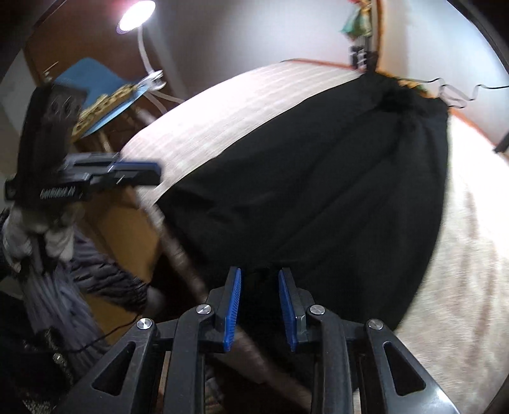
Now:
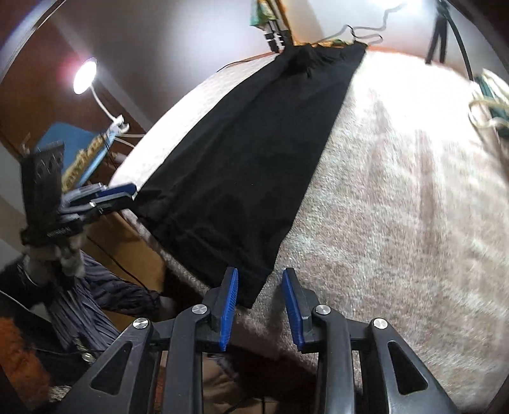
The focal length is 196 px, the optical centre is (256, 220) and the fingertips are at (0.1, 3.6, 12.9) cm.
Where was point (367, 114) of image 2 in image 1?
[462, 206]
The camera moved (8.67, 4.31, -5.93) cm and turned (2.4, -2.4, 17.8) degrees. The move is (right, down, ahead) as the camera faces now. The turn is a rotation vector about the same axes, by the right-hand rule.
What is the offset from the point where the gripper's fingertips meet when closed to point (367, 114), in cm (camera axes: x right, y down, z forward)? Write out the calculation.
Same point in image 1: (462, 206)
Lens distortion: too large to triangulate
Depth: about 17.4 cm
Right of the camera: about 12.6 cm
Down from the camera: about -12.0 cm
Offset = (right, down, depth) - fingertips = (12.6, -12.0, 17.4) - (0.1, 3.6, 12.9) = (12.5, -15.6, 4.5) cm
Would closing now pinch that exact spot? no
